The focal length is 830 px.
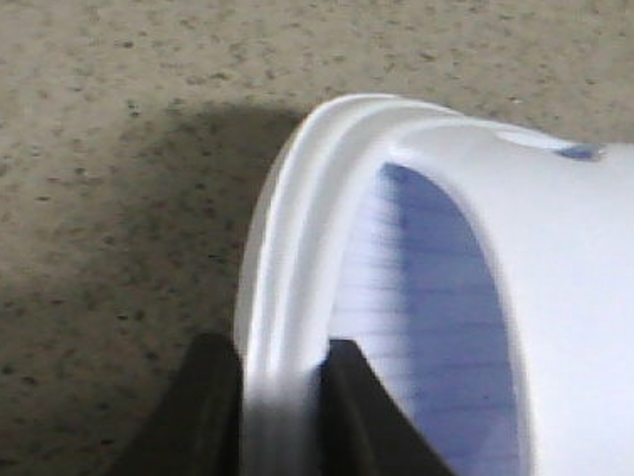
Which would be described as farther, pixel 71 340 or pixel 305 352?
pixel 71 340

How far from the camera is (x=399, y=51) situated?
246mm

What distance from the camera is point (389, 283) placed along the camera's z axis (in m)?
0.144

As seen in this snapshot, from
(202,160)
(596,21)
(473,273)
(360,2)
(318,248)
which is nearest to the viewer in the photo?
(318,248)

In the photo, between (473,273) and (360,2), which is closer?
(473,273)

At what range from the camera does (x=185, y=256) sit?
0.193 m

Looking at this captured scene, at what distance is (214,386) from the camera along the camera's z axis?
9.7 centimetres

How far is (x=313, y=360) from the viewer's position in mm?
103

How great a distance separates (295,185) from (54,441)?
8.3cm

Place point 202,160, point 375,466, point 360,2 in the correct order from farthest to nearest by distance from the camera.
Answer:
point 360,2 → point 202,160 → point 375,466

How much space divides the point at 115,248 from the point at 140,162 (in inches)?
0.85

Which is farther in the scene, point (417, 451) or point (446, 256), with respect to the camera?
point (446, 256)

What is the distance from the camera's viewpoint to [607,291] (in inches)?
5.17

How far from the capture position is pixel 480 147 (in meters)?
0.141

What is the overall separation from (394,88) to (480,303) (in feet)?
0.366

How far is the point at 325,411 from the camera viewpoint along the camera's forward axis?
0.101 m

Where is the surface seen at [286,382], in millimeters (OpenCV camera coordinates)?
(-4, 17, 101)

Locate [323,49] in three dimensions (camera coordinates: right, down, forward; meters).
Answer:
(0.002, -0.053, 0.230)

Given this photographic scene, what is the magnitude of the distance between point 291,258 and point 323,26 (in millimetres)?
134

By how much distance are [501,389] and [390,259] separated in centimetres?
2.8

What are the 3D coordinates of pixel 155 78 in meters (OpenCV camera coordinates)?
(-0.039, -0.039, 0.198)

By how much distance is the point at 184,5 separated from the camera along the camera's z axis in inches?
8.15

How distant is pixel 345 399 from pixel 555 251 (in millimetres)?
50
